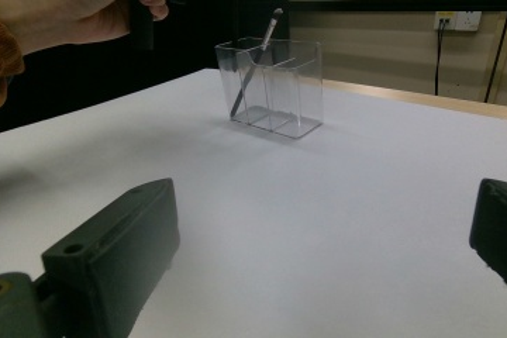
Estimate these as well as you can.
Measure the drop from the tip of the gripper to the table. 10.3 centimeters
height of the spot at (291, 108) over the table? 4.0 centimeters
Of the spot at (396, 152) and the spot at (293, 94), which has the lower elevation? The spot at (396, 152)
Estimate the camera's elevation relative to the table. 17.0 centimeters
